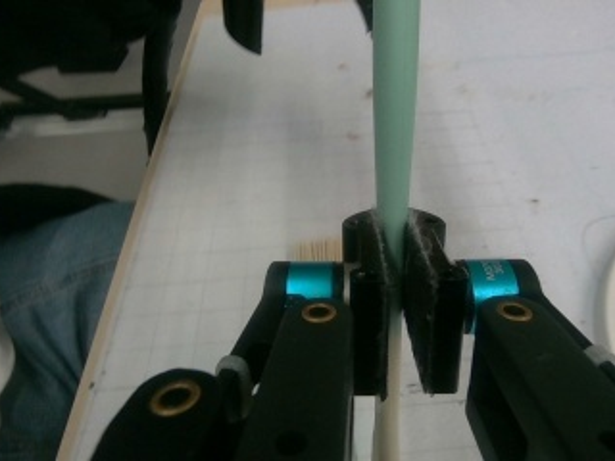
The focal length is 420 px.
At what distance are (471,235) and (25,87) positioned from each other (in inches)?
68.21

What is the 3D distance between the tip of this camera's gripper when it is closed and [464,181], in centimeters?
18.8

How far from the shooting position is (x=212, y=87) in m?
0.377

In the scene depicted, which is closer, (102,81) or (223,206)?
(223,206)

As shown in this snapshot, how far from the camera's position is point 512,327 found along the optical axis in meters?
0.062

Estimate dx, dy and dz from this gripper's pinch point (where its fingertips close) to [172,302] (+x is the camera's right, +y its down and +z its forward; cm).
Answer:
(-9.6, 3.4, 13.3)

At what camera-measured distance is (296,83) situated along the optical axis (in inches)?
14.43

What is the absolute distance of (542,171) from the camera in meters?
0.271

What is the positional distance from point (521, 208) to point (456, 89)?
13.5cm

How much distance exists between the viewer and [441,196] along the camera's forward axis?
0.879ft

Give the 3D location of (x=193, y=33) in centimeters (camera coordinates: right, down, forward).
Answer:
(-11.8, -20.5, 44.5)

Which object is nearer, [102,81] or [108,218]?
[108,218]

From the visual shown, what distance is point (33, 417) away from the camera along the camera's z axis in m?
0.304

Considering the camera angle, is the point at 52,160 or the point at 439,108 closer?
the point at 439,108

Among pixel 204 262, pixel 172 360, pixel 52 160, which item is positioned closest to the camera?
pixel 172 360

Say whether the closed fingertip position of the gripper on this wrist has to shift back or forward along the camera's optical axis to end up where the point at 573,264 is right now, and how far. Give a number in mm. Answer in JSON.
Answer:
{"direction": "forward", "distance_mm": 114}

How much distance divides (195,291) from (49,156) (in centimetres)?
145.8

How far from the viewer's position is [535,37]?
377 millimetres

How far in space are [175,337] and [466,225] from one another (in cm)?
17.9

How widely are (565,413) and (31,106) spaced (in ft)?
6.195

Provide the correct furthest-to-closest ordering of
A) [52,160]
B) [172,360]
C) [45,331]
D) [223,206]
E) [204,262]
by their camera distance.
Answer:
[52,160], [45,331], [223,206], [204,262], [172,360]

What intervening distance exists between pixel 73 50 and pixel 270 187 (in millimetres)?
178

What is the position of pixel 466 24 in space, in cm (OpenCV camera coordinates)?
(15.9, -20.8, 40.4)

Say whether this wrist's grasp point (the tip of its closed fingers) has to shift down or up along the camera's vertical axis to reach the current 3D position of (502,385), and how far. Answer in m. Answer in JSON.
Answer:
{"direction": "down", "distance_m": 0.016}

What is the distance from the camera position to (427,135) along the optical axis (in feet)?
1.006

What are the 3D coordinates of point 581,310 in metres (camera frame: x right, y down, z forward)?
(0.145, 0.042, 0.208)

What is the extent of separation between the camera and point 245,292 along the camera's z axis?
0.793 ft
